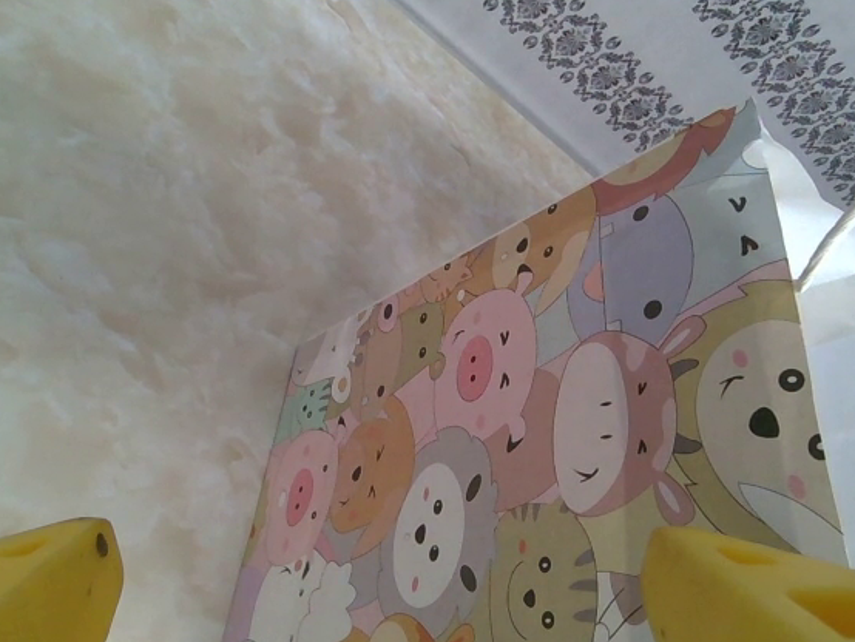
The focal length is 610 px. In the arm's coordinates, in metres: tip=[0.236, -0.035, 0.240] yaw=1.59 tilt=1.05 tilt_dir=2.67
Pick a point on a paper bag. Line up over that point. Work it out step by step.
Paper bag: at (557, 418)
Spot straight below the gripper: (39, 577)
Offset right in the picture ≈ 0.096 m
Offset up in the picture ≈ 0.045 m
Picture right, in the arm's axes = (cos(yaw), sin(yaw)) = (cos(1.59), sin(1.59)) = (-0.019, 1.000)
Picture up, in the arm's axes = (-sin(yaw), cos(yaw)) = (-1.000, -0.019)
Move = offset right * picture right + offset up * picture up = 0.096 * (-0.019, 1.000) + 0.045 * (-1.000, -0.019) = (-0.047, 0.095) m
New position = tip + move = (0.236, -0.035) + (-0.047, 0.095) = (0.189, 0.060) m
Length of the move = sqrt((-0.047)^2 + 0.095^2) = 0.106 m
Lined up before moving (within 0.02 m)? 0.106 >= 0.02, so no
